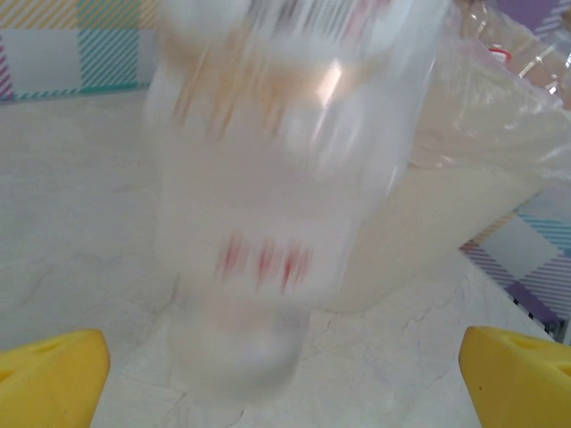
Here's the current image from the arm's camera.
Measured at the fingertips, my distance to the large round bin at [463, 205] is 210 mm.
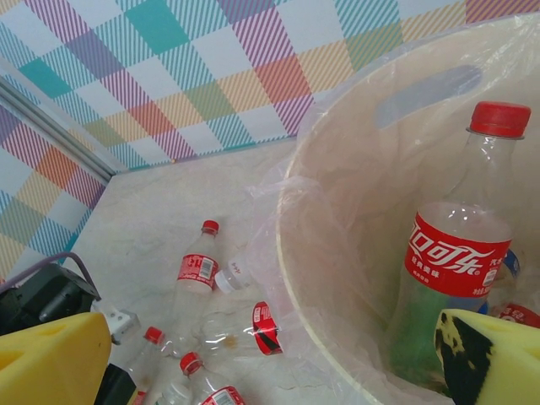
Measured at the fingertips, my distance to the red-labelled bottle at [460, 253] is 183 mm.
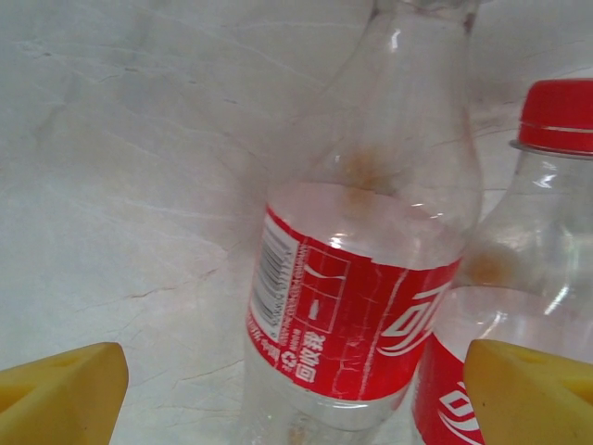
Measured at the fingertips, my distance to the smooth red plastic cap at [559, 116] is 92 mm.
